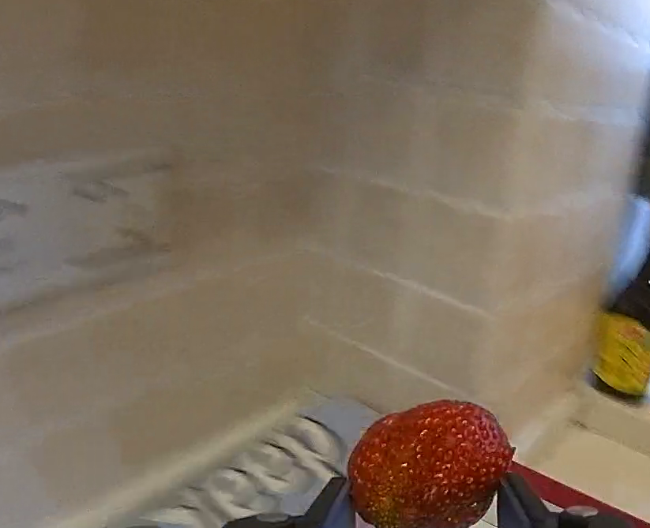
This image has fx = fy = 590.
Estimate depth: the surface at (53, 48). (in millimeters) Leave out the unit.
306
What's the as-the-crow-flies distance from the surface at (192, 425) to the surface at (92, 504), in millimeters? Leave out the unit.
108
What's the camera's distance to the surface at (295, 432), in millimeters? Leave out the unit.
486
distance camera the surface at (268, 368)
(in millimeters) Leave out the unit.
522
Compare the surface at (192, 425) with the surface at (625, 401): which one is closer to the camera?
surface at (192, 425)
